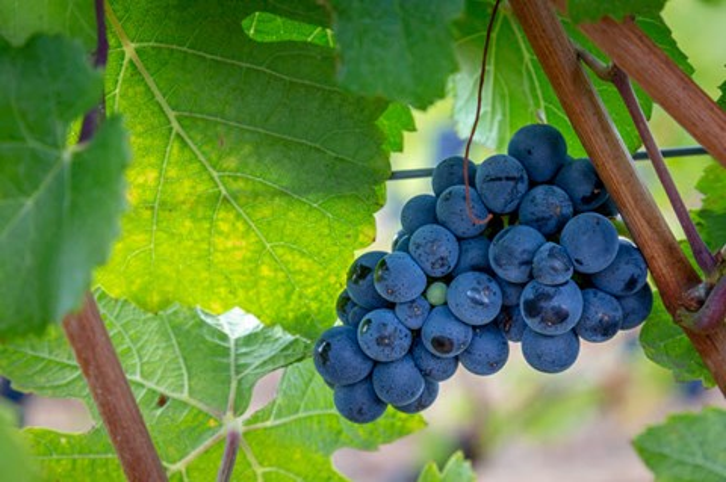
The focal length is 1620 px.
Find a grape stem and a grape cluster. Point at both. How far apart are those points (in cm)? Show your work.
Grape stem: at (655, 156), depth ≈ 37.3 cm
Grape cluster: at (486, 280), depth ≈ 37.1 cm
Difference across the image ≈ 4.9 cm
Depth difference = 37.3 - 37.1 = 0.2 cm
Straight-line distance = √(difference across the image² + depth difference²) = √(4.9² + 0.2²) = 4.9 cm
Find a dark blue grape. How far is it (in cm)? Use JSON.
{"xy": [551, 307], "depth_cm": 36.2}
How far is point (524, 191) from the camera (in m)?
0.38
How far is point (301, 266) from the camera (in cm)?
41.7
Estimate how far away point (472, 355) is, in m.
0.38
